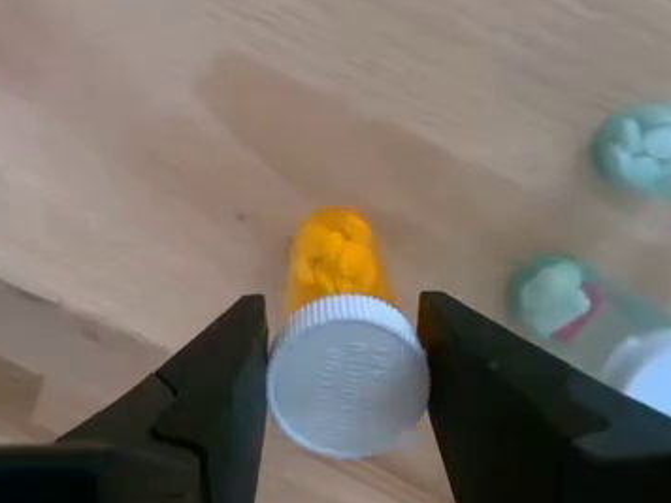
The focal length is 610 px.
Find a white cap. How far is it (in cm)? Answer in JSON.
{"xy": [349, 362], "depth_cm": 9.2}
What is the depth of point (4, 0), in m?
0.150
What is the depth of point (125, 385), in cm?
33.0
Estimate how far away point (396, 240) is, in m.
0.161
